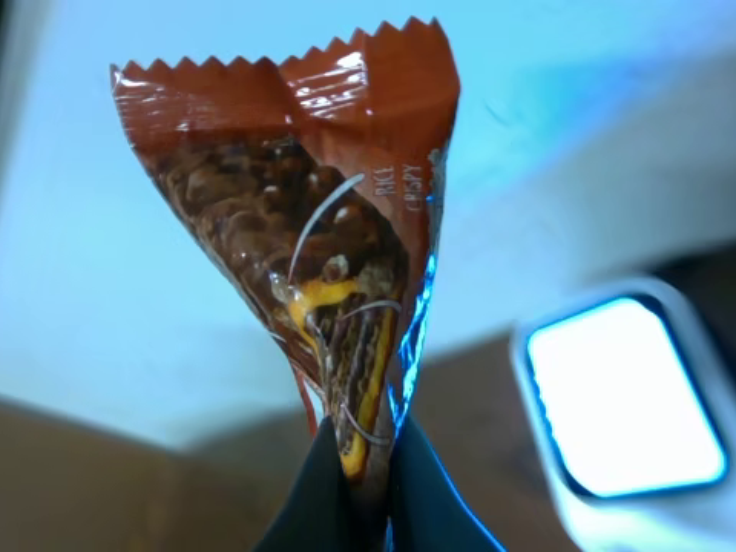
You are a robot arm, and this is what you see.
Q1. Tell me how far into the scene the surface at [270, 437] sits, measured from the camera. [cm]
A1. approx. 59.9 centimeters

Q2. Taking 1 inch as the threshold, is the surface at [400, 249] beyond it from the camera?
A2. yep

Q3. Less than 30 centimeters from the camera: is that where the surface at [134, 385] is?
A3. nope

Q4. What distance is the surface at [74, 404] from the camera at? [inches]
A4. approx. 24.5 inches

